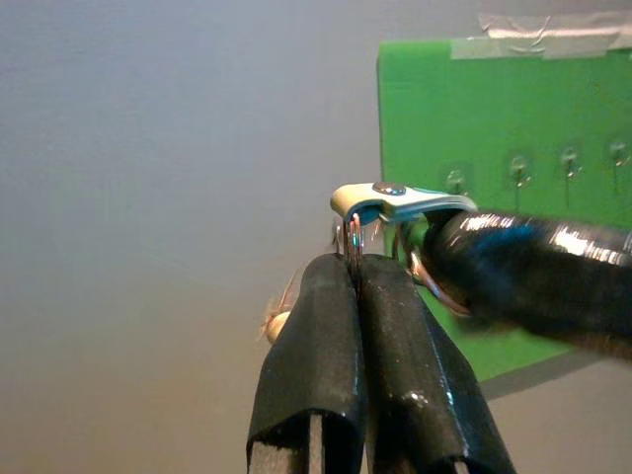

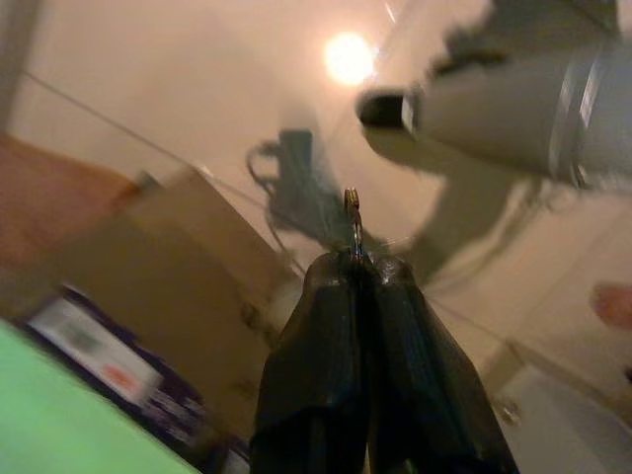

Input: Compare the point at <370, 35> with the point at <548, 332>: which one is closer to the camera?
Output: The point at <370, 35>
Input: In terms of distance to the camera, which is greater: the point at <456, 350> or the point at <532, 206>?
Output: The point at <532, 206>
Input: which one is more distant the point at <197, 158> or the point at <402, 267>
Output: The point at <197, 158>
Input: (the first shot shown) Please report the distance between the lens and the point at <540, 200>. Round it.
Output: 52 centimeters
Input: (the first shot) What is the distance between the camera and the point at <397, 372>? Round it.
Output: 6 centimeters
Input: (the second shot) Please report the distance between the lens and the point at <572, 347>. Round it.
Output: 92 centimeters
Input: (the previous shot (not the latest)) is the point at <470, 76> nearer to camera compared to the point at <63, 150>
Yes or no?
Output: No
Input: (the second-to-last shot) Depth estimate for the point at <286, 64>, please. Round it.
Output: 38 centimeters
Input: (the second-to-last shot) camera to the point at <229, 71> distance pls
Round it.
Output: 37 centimeters
